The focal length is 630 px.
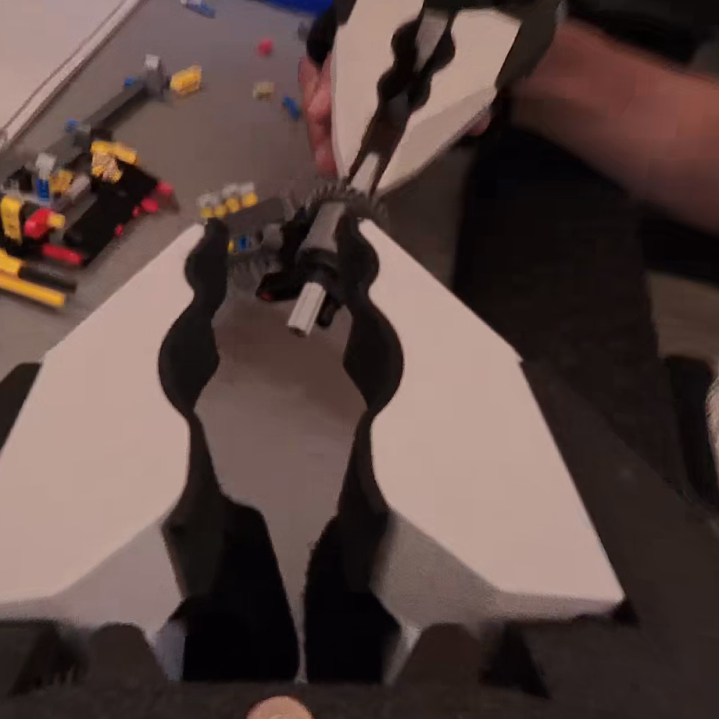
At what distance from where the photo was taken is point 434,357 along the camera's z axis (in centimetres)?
9.9

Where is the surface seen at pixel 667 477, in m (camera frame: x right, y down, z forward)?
(0.112, 0.041, 0.254)

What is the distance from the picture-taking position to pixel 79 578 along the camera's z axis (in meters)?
0.065

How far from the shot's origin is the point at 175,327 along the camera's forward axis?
99 mm

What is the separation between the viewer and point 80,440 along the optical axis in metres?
0.079

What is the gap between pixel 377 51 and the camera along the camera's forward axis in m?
0.223

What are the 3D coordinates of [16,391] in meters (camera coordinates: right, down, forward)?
(-0.049, 0.004, 0.085)

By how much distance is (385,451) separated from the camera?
82 mm

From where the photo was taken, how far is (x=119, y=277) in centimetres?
25.8

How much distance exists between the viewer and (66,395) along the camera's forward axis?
0.085 meters

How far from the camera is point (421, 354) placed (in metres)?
0.099
